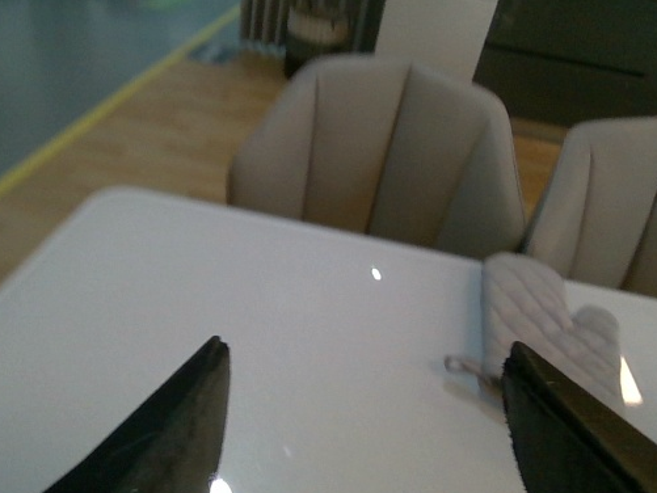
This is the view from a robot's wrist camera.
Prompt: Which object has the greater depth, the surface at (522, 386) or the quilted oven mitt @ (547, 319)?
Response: the quilted oven mitt @ (547, 319)

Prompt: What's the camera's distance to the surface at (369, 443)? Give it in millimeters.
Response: That's 466 millimeters.

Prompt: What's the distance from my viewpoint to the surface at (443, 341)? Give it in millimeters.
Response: It's about 592 millimeters away.

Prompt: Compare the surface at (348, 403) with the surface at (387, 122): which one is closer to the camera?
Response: Should be the surface at (348, 403).

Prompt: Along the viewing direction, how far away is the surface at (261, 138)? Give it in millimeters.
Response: The surface at (261, 138) sits about 792 millimeters away.

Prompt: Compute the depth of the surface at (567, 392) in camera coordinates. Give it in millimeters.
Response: About 81 millimeters.

